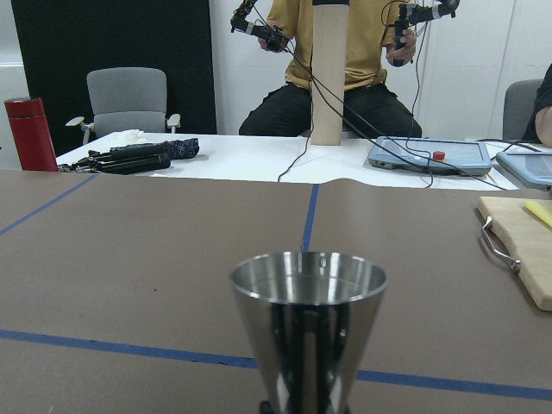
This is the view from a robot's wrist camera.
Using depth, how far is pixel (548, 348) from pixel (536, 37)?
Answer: I'd say 245 centimeters.
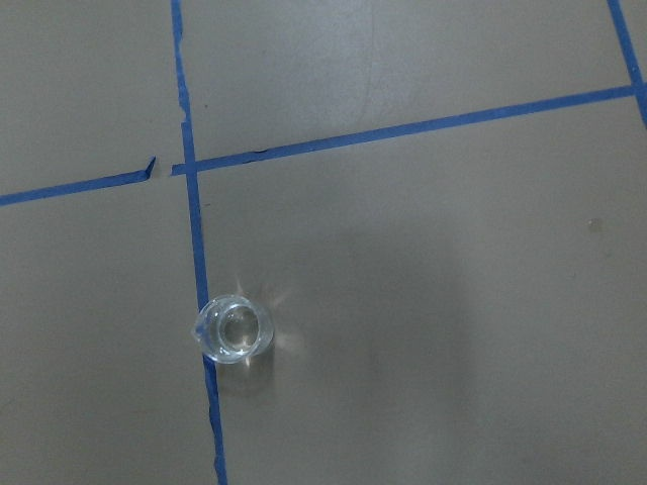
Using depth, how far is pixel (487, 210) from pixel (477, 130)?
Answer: I'd say 7 centimeters.
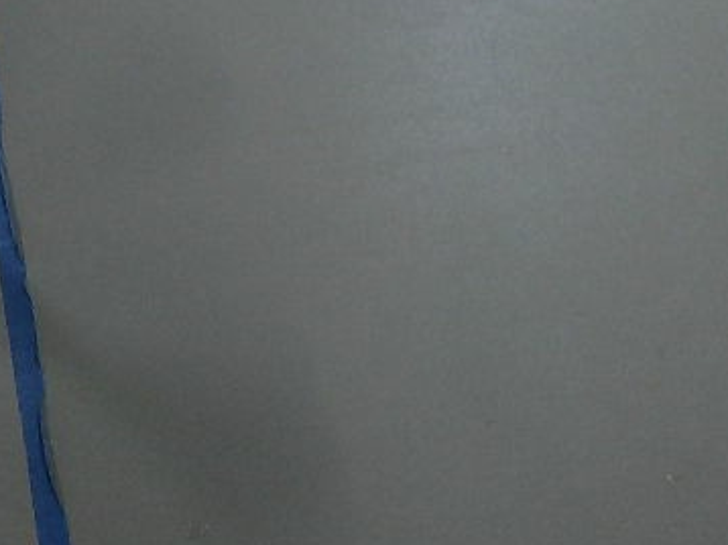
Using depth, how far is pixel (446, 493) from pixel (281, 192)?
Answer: I'd say 13 centimeters.
